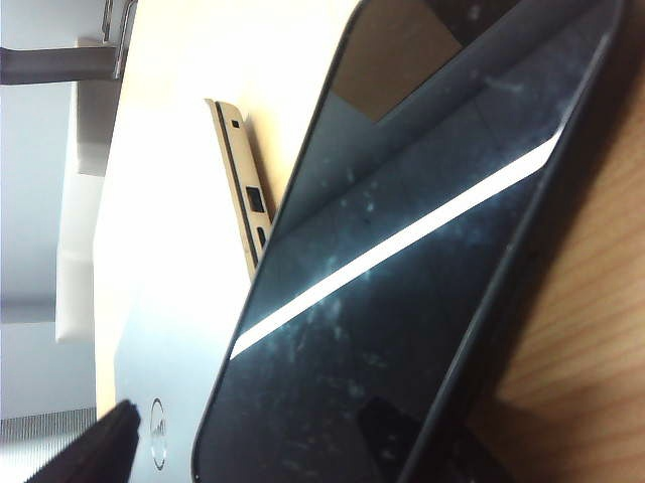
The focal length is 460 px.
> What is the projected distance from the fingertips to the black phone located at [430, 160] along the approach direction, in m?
0.030 metres
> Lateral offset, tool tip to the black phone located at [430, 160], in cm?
3.0 centimetres to the right
